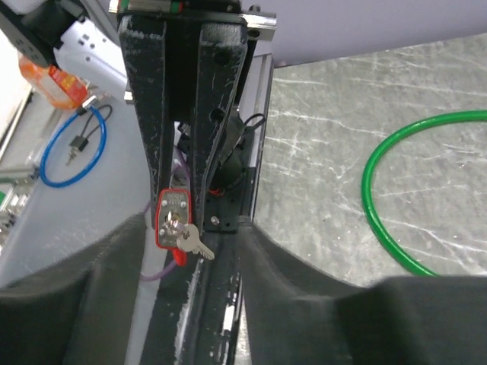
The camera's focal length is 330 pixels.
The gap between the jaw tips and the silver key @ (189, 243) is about 3.5cm.
